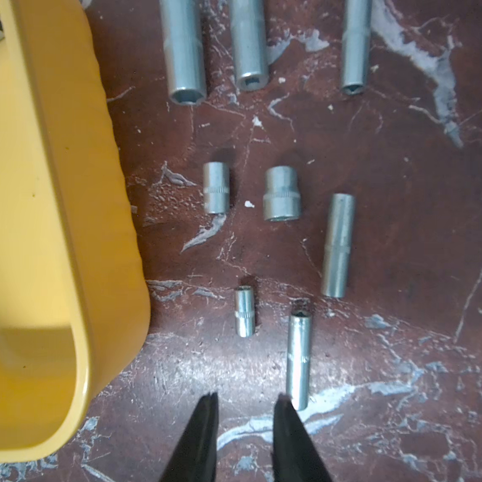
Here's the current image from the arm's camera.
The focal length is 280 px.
The long socket seen at column 298, row 357 lies at roughly 146 mm from the camera.
The lateral move that lines the hand up with the long socket seen at column 298, row 357 is 28 mm to the right.
